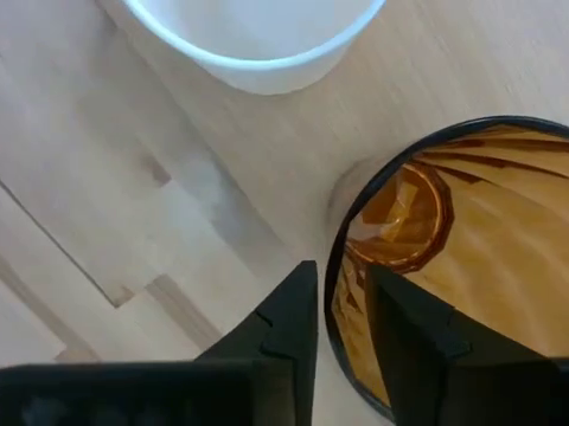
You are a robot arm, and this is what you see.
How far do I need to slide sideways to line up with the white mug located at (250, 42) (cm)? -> left: 4.1 cm
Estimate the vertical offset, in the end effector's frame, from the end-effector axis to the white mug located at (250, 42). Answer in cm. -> up: 6.7 cm
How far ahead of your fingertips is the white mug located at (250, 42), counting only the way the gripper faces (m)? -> 0.111 m
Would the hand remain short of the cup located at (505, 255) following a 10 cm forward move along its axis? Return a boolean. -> false
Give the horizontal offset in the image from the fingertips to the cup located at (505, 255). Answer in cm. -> right: 6.7 cm
